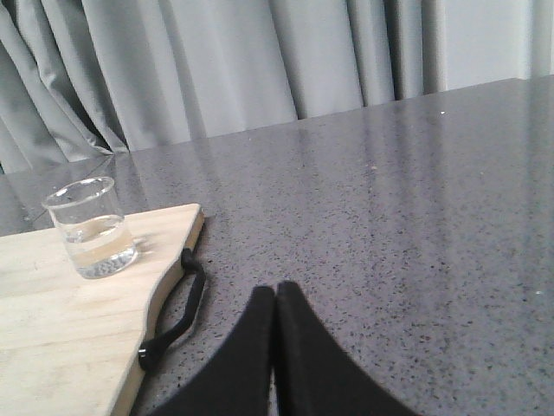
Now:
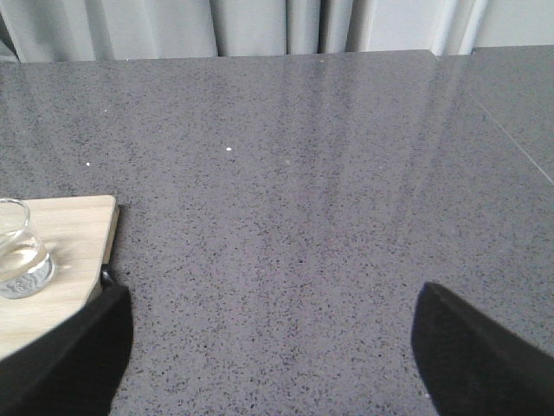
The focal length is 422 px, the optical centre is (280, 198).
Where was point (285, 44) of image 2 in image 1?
[361, 99]
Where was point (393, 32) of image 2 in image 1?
[470, 68]
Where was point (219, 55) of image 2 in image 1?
[299, 118]
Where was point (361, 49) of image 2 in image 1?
[440, 90]
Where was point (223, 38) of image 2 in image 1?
[302, 103]
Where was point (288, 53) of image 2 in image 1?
[365, 105]
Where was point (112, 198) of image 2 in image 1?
[197, 204]
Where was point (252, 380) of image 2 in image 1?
[352, 334]
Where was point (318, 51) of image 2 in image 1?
[396, 99]
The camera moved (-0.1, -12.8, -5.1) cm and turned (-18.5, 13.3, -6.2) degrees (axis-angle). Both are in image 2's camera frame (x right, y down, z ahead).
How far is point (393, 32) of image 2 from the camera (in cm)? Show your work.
In image 1: (470, 68)
Lens distortion: small
Corrected for the turn = (470, 68) rotated by (18.5, -13.3, 6.2) degrees = (402, -65)
Disparity in y = -65 - 32 = -97 px
Pixels from centre = -65 - 198 = -263 px
Depth = (focal length * move down - pixels from centre * move ahead) / disparity = (422 * (-12.8) - (-263) * (-5.1)) / (-97) = (-5401.6 - 1341.3) / (-97) = -6742.9 / (-97) = 69.5 cm
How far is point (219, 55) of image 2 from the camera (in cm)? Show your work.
In image 1: (299, 118)
Lens distortion: small
Corrected for the turn = (299, 118) rotated by (18.5, -13.3, 6.2) degrees = (214, -44)
Disparity in y = -44 - 55 = -99 px
Pixels from centre = -44 - 198 = -242 px
Depth = (focal length * move down - pixels from centre * move ahead) / disparity = (422 * (-12.8) - (-242) * (-5.1)) / (-99) = (-5401.6 - 1234.2) / (-99) = -6635.8 / (-99) = 67.0 cm
